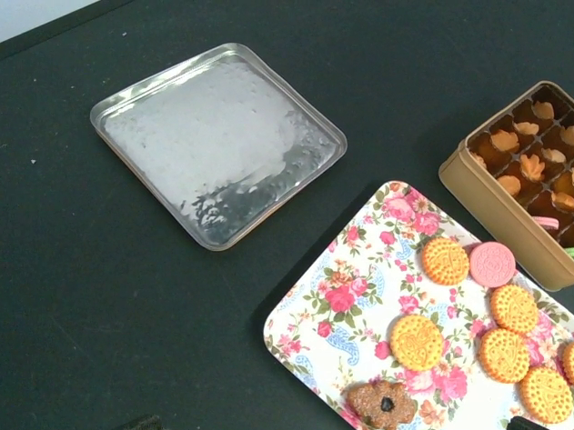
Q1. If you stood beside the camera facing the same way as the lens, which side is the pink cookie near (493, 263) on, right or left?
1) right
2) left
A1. 1) right

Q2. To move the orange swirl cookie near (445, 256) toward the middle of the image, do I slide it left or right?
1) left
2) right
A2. 1) left

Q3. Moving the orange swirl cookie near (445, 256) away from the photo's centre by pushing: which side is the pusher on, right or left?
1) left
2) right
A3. 1) left

